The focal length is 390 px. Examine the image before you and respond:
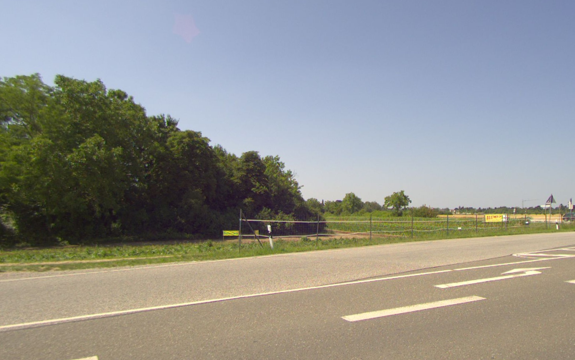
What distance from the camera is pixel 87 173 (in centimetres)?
3430

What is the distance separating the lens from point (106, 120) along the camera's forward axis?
41.4 m

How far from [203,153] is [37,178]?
660 inches

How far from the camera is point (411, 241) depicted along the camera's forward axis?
18.5 meters

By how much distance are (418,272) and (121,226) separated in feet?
128

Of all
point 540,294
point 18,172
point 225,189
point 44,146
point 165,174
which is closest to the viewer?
point 540,294

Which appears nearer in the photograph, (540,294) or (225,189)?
(540,294)

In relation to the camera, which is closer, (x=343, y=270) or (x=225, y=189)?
(x=343, y=270)

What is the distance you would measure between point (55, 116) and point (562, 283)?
3704 cm

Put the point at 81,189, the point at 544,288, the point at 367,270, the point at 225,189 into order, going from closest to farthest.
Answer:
the point at 544,288, the point at 367,270, the point at 81,189, the point at 225,189

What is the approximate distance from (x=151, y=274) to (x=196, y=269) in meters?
1.00

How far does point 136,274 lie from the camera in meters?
8.79

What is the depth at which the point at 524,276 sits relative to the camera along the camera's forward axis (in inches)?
314

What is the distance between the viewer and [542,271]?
870cm

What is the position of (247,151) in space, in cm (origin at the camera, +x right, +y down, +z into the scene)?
(-520, -347, 5168)

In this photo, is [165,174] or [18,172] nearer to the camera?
[18,172]

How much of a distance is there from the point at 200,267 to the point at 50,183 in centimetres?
3109

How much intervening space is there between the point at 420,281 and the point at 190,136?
41133 mm

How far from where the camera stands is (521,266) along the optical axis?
30.4 feet

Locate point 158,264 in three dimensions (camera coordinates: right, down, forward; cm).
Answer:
(-344, 218, 1056)

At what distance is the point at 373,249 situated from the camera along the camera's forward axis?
14345 millimetres

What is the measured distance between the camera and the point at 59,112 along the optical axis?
3471cm

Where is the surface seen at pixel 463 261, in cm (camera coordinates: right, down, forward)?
(466, 207, 1000)
